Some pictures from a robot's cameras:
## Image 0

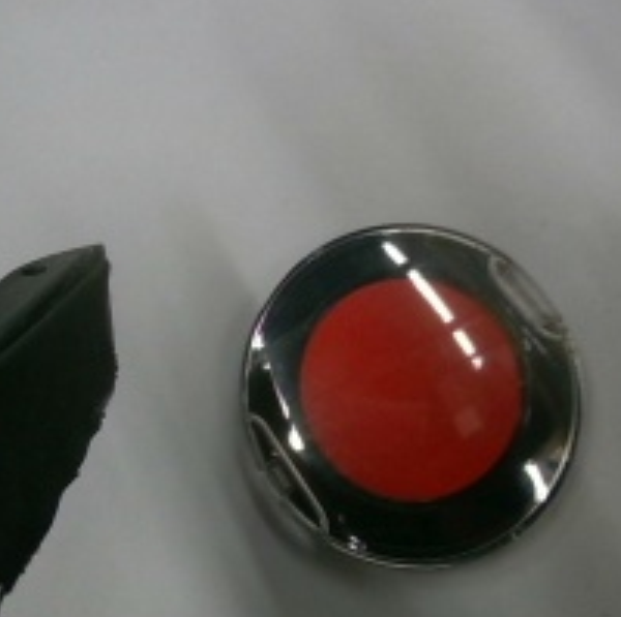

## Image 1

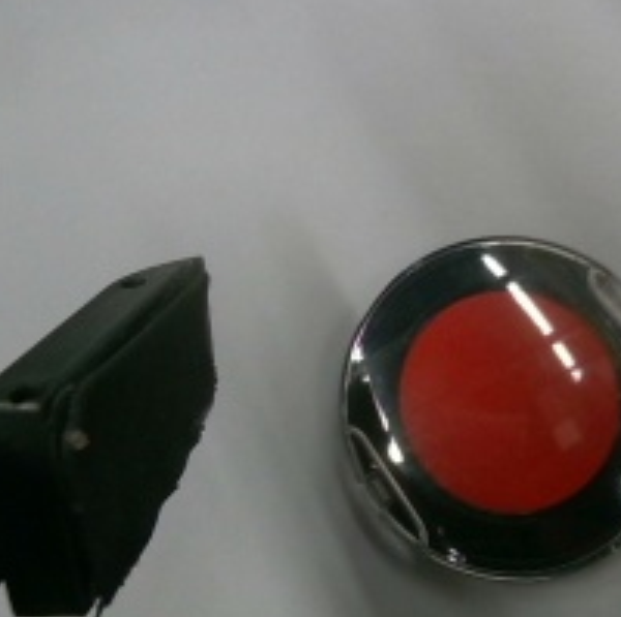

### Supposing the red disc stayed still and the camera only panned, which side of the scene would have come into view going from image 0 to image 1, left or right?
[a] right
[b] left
b

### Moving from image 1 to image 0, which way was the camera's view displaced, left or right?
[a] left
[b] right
b

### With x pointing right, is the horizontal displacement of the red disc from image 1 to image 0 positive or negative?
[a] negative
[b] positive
a

